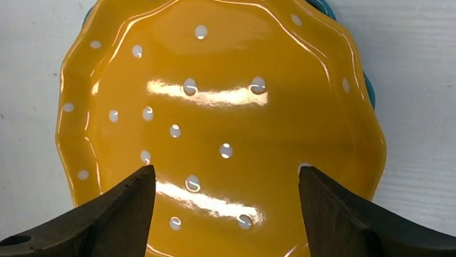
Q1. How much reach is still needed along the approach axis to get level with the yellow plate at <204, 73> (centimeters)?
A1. 6.2

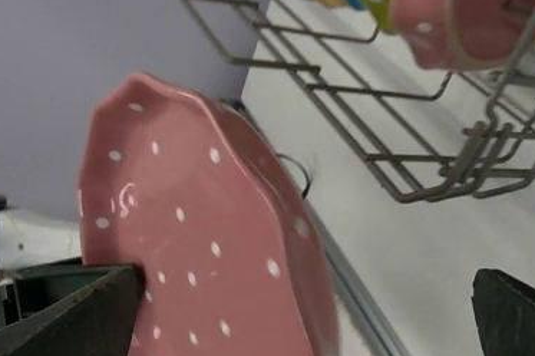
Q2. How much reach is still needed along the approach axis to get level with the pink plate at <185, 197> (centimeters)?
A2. 8.2

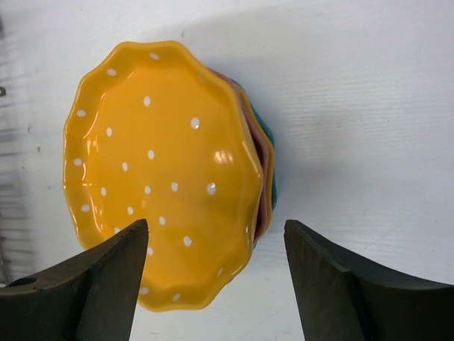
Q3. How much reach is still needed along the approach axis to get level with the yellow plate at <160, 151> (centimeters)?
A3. 7.7

